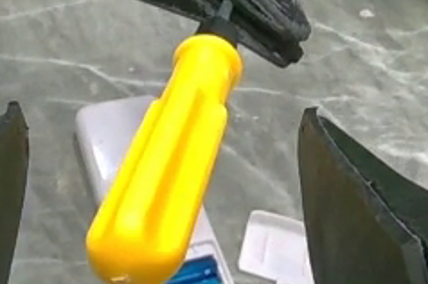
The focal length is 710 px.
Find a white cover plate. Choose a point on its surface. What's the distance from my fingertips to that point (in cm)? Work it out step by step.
Where the fingertips would meet: at (160, 134), depth ≈ 14.9 cm
White cover plate: at (277, 248), depth ≈ 38.8 cm
Forward = object depth - fingertip depth = 38.8 - 14.9 = 23.9 cm
Right of the fingertips ≈ 5.6 cm
Down from the fingertips ≈ 9.3 cm
Straight-line distance = √(forward² + right² + down²) = √(23.9² + 5.6² + 9.3²) = 26.2 cm
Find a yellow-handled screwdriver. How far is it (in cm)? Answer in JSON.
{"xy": [164, 186], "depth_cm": 14.1}
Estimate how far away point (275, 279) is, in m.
0.377
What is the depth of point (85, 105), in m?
0.434
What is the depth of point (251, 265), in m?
0.380
